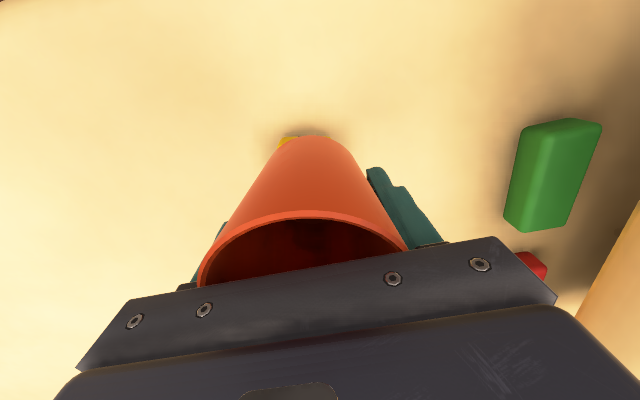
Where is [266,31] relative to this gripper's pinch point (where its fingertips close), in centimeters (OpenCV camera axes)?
(-4.6, -15.0, 5.9)

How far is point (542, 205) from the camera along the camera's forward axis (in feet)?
0.874

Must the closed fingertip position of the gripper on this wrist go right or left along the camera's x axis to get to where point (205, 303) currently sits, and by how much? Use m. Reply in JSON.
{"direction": "left", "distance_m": 0.028}

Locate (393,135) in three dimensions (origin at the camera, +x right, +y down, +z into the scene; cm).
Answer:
(8.4, -7.3, 26.3)

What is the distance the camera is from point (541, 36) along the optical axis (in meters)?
0.218

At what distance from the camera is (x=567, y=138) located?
0.227 metres

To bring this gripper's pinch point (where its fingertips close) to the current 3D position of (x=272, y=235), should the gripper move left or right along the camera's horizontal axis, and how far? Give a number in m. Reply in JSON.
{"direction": "left", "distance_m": 0.024}

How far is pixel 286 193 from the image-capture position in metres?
0.068

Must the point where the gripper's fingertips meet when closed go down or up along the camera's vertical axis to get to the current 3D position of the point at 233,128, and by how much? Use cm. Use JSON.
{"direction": "up", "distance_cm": 7.5}

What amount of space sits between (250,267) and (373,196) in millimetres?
65

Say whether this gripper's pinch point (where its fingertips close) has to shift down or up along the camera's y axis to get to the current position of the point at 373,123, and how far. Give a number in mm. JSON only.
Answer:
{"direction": "up", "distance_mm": 80}

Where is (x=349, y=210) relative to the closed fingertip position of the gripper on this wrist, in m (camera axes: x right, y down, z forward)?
(0.011, 0.007, -0.091)

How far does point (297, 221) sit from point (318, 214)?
0.103 meters

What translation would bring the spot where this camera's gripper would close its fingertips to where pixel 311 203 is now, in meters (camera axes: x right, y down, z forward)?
(0.001, 0.005, -0.091)

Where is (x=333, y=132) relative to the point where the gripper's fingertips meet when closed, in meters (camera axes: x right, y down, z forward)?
(0.019, -0.072, 0.107)

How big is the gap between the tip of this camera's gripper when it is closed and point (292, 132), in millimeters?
131

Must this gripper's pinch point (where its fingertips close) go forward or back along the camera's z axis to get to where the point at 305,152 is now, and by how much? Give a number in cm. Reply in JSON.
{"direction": "back", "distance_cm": 4.8}

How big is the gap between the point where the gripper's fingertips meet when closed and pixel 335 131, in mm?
131

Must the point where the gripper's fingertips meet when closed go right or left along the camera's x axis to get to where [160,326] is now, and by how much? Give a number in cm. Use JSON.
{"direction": "left", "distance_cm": 3.9}

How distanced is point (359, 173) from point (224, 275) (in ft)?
0.227
